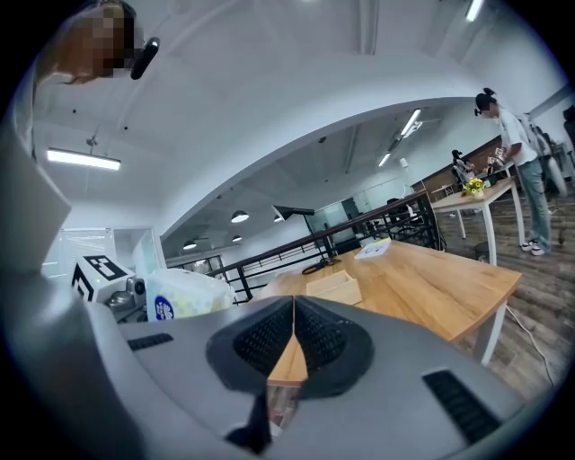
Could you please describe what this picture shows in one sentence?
A wide-angle view from a gripper shows a bright indoor space with wooden-topped tables, a dark railing, ceiling lights and a few people standing around.
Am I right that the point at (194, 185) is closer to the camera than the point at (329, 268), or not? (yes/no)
No.
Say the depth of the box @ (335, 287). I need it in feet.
1.3
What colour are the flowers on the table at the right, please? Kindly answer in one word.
Yellow
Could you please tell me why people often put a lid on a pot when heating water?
A lid keeps the heat in, so the water boils sooner.
